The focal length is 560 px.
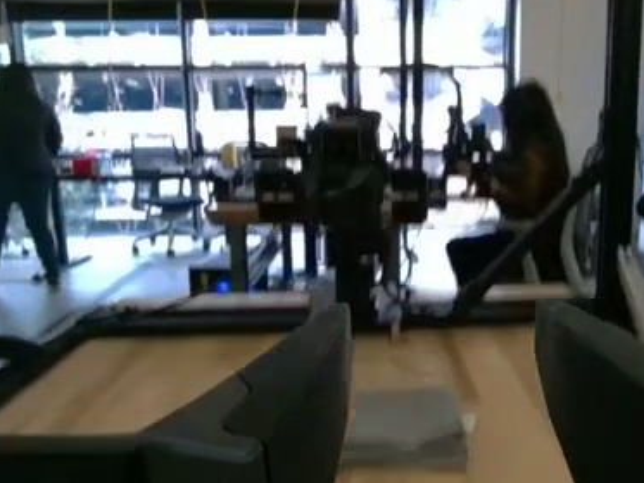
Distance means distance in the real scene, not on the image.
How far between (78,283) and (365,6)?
321.7 centimetres

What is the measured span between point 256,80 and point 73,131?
1.570 metres

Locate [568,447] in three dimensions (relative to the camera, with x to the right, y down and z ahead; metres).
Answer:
(0.040, 0.033, 0.086)

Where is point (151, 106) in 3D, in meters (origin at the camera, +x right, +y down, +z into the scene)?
(-1.414, -1.140, 4.855)

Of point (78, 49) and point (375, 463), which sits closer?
point (375, 463)

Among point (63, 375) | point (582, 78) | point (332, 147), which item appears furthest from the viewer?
point (582, 78)

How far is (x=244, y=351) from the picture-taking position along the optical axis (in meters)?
0.724

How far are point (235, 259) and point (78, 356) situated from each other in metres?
1.411

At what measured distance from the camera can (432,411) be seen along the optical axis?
0.511m

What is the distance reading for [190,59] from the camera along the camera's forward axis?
4840mm

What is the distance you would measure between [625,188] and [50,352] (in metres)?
0.758

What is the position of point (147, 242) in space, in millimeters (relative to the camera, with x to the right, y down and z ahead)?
(-1452, 3, 4933)

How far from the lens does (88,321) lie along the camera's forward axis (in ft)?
2.674

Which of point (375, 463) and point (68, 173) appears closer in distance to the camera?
point (375, 463)

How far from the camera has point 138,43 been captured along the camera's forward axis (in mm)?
4856

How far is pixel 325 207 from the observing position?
1.836ft

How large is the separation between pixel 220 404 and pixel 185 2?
5.282 meters

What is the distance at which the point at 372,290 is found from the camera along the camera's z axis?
0.766 meters

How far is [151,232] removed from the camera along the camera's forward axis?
4.915m

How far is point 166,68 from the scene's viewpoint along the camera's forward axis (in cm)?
484.8

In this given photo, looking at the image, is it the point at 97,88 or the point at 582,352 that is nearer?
the point at 582,352

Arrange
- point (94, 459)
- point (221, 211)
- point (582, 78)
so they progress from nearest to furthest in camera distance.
point (94, 459) → point (221, 211) → point (582, 78)

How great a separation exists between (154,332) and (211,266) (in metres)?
1.971
